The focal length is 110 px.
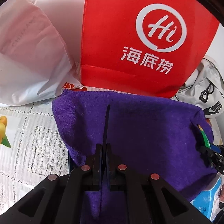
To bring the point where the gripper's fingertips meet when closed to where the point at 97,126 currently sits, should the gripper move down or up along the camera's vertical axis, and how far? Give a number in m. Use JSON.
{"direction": "up", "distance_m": 0.022}

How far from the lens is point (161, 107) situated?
201mm

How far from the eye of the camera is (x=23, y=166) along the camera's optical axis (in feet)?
0.326

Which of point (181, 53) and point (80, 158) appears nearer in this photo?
point (80, 158)

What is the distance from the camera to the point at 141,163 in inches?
5.93

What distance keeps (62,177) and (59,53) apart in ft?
0.541

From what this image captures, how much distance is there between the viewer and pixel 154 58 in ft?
0.495

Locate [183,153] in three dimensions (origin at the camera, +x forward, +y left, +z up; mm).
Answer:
(179, -157, -84)

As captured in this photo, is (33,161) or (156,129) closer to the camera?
(33,161)

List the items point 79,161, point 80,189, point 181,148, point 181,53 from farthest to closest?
1. point 181,148
2. point 181,53
3. point 79,161
4. point 80,189

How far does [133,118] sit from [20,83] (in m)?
0.190

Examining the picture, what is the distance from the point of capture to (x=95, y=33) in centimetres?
12.1

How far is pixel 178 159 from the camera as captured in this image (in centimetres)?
16.8

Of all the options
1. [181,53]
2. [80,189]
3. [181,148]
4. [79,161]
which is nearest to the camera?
[80,189]

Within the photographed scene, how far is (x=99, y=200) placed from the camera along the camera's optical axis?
102mm

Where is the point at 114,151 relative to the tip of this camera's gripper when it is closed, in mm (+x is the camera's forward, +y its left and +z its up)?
(24, -16, -15)

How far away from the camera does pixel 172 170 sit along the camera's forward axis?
0.153 m

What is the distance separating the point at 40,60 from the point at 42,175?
6.24 inches

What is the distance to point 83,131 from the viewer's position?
14.4 centimetres

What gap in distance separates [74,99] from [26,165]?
0.125m

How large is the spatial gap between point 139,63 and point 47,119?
0.593 feet

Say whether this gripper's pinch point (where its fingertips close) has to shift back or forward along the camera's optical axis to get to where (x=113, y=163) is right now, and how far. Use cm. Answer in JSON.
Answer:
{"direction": "back", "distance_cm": 5.2}

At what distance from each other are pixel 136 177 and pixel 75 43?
0.214m

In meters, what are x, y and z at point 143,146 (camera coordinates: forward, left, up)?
(0.166, -0.053, -0.058)

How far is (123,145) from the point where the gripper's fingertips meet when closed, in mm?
45

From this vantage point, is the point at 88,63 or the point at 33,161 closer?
the point at 33,161

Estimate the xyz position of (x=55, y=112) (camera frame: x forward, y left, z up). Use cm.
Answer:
(12.4, 7.3, 0.1)
